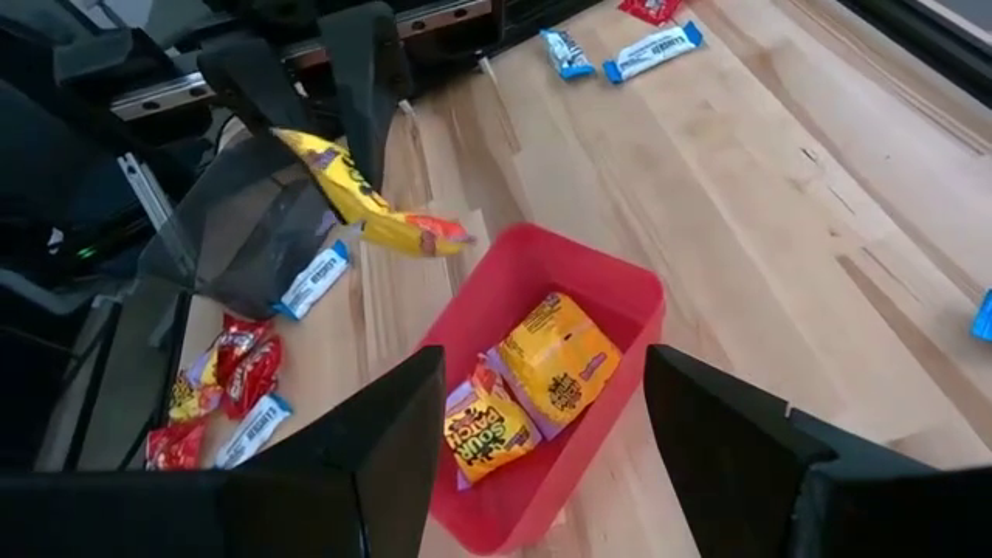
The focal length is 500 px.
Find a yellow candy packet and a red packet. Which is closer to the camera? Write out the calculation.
Yellow candy packet: pixel (397, 231), depth ≈ 19.2 cm
Red packet: pixel (253, 374), depth ≈ 44.5 cm
Depths: 19.2 < 44.5
Closer: yellow candy packet
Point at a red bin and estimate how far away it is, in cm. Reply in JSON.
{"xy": [498, 516], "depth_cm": 31.7}
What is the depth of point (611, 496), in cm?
30.7
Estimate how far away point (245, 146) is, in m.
0.56
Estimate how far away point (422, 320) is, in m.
0.43
